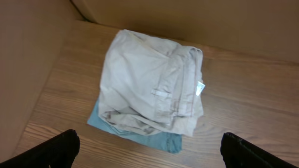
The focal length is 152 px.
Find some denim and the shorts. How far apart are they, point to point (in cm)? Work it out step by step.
Denim: at (140, 134), depth ≈ 39.1 cm
Shorts: at (149, 88), depth ≈ 40.0 cm
Difference in the image plane ≈ 12.0 cm
Depth difference = 40.0 - 39.1 = 0.9 cm
Distance = √(difference in the image plane² + depth difference²) = √(12.0² + 0.9²) = 12.0 cm
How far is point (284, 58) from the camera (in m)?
0.465
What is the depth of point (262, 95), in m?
0.459
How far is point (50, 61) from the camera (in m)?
0.486
